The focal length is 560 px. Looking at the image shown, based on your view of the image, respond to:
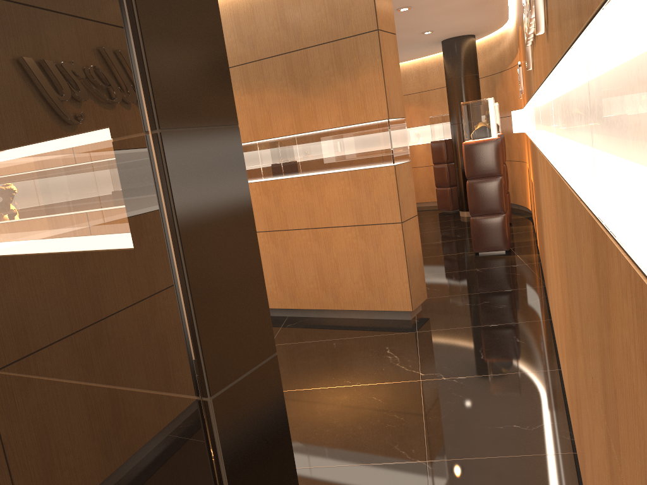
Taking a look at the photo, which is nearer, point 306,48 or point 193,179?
point 193,179

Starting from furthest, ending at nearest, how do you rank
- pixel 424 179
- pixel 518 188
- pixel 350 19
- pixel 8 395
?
pixel 424 179
pixel 518 188
pixel 350 19
pixel 8 395

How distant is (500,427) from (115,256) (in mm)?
2489

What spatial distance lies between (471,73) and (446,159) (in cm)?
184

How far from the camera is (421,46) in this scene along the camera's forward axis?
10.7 metres

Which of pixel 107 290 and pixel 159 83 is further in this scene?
pixel 159 83

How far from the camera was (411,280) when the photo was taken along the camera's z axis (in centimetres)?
514

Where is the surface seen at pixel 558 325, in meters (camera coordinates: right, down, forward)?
(1.41, 0.50, 3.37)

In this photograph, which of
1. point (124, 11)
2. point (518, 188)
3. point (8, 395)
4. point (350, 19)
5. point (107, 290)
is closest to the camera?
point (8, 395)

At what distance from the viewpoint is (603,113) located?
103 cm

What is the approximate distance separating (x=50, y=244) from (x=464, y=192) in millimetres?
9992

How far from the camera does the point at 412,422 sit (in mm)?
3362

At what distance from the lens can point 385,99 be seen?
15.9 ft

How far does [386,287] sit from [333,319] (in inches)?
27.8

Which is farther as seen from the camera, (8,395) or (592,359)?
(592,359)

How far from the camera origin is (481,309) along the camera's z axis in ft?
17.2

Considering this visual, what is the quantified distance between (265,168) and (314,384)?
2390 mm

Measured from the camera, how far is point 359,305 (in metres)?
5.41

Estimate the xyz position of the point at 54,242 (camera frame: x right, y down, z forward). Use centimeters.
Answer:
(-64, 0, 133)

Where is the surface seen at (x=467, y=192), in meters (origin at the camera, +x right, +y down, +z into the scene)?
(1.89, -0.65, 7.33)

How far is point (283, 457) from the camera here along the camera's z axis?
2191 millimetres

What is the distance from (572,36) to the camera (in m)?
1.36

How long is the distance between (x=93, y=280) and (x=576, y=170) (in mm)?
1354
